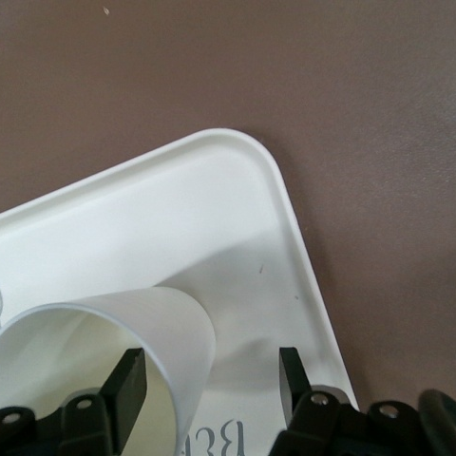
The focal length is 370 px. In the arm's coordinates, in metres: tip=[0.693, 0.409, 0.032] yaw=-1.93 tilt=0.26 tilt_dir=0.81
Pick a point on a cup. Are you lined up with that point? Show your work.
Cup: at (58, 349)
Going straight down, the gripper lands at: (210, 363)
Gap right in the picture ≈ -0.063 m
Gap up in the picture ≈ 0.009 m
Picture right, in the arm's axes = (cos(yaw), sin(yaw)) = (cos(-1.93), sin(-1.93)) = (-0.352, -0.936)
Picture up, in the arm's axes = (-sin(yaw), cos(yaw)) = (0.936, -0.352)
Move = gap right × picture right + gap up × picture up = -0.063 × (-0.352, -0.936) + 0.009 × (0.936, -0.352) = (0.031, 0.056) m
Target = tip + move = (0.693, 0.409) + (0.031, 0.056) = (0.724, 0.465) m
Distance to move = √(0.031² + 0.056²) = 0.064 m
Lined up (within 0.02 m)? 0.064 ≥ 0.02, so no
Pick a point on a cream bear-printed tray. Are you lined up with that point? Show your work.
Cream bear-printed tray: at (193, 218)
Going straight down, the gripper lands at: (210, 363)
Gap right in the picture ≈ -0.017 m
Gap up in the picture ≈ 0.066 m
Picture right, in the arm's axes = (cos(yaw), sin(yaw)) = (cos(-1.93), sin(-1.93)) = (-0.352, -0.936)
Picture up, in the arm's axes = (-sin(yaw), cos(yaw)) = (0.936, -0.352)
Move = gap right × picture right + gap up × picture up = -0.017 × (-0.352, -0.936) + 0.066 × (0.936, -0.352) = (0.068, -0.007) m
Target = tip + move = (0.693, 0.409) + (0.068, -0.007) = (0.761, 0.402) m
Distance to move = √(0.068² + (-0.007)²) = 0.068 m
Lined up (within 0.02 m)? 0.068 ≥ 0.02, so no
